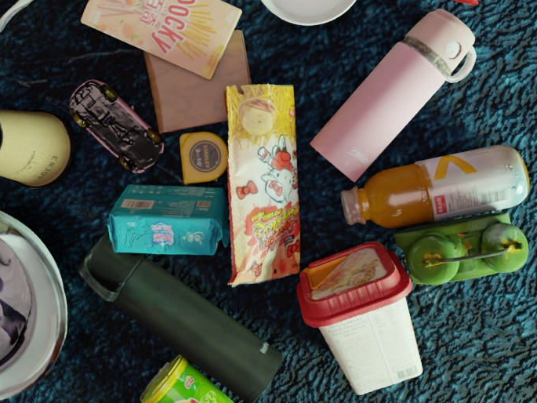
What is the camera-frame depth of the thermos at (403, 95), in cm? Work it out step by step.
Edge pixels: (328, 160), (467, 25)
Real size parallel to the image plane ≈ 20.9 cm
Size in the image = sqrt((467 - 328)^2 + (160 - 25)^2) = 194 px
Focal length ≈ 720 px
Depth = focal length * real size / size in the image = 720 * 20.9 / 194 = 77.6 cm
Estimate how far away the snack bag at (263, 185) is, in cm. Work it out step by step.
Edge pixels: (260, 84), (265, 281)
Real size parallel to the image plane ≈ 21.1 cm
Size in the image = sqrt((265 - 260)^2 + (281 - 84)^2) = 197 px
Depth = focal length * real size / size in the image = 720 * 21.1 / 197 = 77.1 cm
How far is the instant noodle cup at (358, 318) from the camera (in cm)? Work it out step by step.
Edge pixels: (340, 251), (387, 386)
Real size parallel to the image plane ≈ 15.3 cm
Size in the image = sqrt((387 - 340)^2 + (386 - 251)^2) = 143 px
Depth = focal length * real size / size in the image = 720 * 15.3 / 143 = 77.0 cm
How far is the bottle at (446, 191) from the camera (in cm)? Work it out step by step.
Edge pixels: (342, 206), (527, 172)
Real size parallel to the image plane ≈ 20.2 cm
Size in the image = sqrt((527 - 342)^2 + (206 - 172)^2) = 188 px
Depth = focal length * real size / size in the image = 720 * 20.2 / 188 = 77.4 cm
